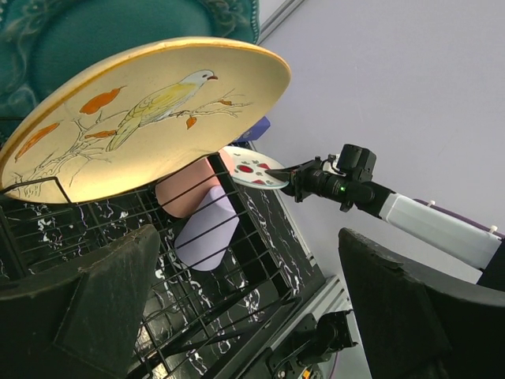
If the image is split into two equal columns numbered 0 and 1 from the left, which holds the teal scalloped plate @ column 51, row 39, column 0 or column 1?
column 0

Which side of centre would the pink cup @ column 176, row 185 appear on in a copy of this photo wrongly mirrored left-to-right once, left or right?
right

